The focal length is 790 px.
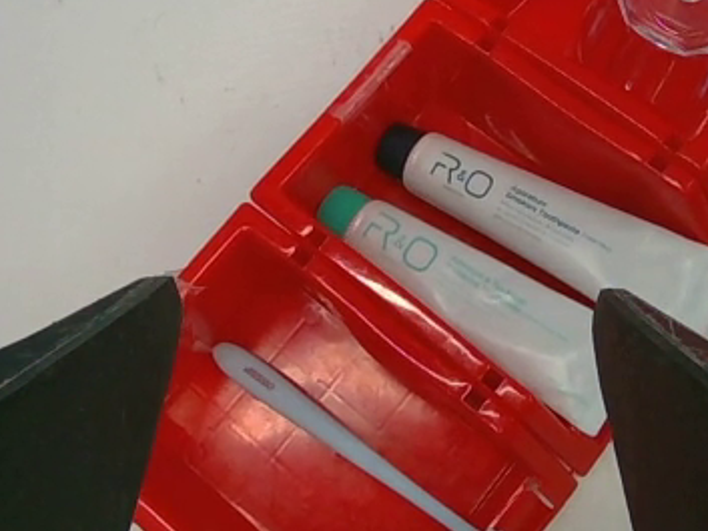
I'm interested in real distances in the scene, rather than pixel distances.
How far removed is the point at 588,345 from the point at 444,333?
0.07 metres

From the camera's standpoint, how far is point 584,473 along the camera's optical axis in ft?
1.07

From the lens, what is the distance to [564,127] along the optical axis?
1.072 ft

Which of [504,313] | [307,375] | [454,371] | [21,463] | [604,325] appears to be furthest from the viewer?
[307,375]

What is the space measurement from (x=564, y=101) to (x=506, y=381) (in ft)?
0.39

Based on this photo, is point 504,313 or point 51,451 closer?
point 51,451

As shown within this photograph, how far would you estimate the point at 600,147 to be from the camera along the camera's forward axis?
12.58 inches

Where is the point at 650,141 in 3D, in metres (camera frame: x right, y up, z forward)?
(0.120, 0.050, 0.308)

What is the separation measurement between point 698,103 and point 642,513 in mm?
280

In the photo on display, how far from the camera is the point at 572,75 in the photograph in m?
0.32

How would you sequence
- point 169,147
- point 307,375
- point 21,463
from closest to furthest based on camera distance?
point 21,463 < point 307,375 < point 169,147

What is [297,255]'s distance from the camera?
0.32 meters

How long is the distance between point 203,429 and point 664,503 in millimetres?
299

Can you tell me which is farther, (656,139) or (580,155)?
(580,155)

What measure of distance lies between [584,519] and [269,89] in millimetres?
265

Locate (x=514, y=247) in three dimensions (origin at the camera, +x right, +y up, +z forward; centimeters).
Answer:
(7.2, 0.8, 34.8)

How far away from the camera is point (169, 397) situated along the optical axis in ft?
1.24

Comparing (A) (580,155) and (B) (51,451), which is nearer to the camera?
(B) (51,451)

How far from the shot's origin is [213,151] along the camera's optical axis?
417 mm

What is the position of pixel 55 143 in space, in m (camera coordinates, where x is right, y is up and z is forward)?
(-0.159, 0.066, 0.429)

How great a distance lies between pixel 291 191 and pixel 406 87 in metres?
0.07

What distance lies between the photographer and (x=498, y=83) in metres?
0.34

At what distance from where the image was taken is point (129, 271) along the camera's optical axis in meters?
0.41
